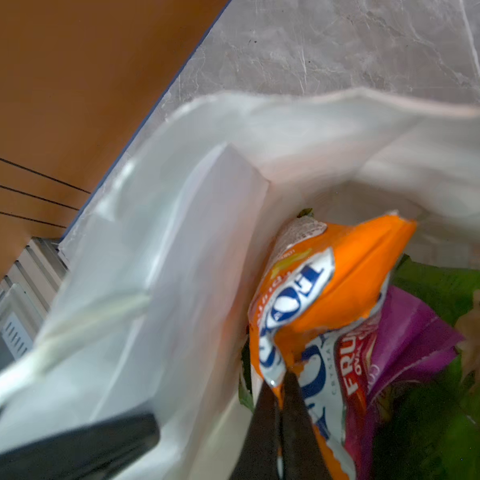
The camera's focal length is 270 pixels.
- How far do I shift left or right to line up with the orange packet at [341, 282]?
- Right 0.7 inches.
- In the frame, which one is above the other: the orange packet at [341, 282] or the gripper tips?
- The orange packet at [341, 282].
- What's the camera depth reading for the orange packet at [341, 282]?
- 2.8 inches.
